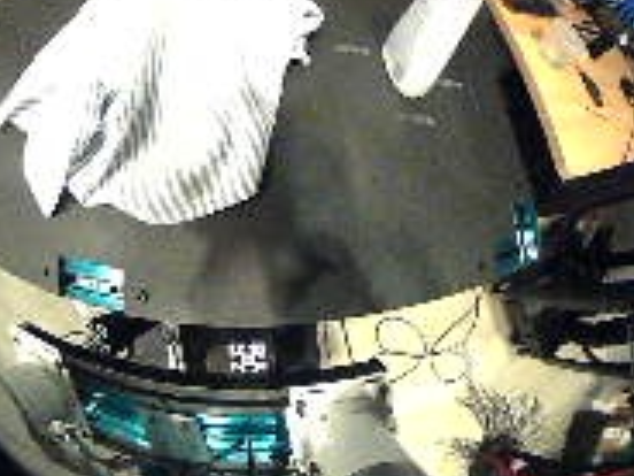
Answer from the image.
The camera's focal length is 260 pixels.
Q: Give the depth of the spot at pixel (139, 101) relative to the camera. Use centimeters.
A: 21.1
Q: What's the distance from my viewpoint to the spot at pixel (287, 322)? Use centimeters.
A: 26.1
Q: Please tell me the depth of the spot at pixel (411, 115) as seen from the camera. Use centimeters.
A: 28.1
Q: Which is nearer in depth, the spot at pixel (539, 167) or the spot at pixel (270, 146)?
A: spot at pixel (270, 146)
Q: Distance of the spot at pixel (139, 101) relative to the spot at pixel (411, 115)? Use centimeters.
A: 31.4
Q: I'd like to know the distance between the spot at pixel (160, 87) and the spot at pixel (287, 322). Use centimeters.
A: 27.5
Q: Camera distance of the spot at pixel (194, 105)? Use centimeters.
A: 22.4
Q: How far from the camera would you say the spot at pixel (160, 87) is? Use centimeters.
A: 22.9
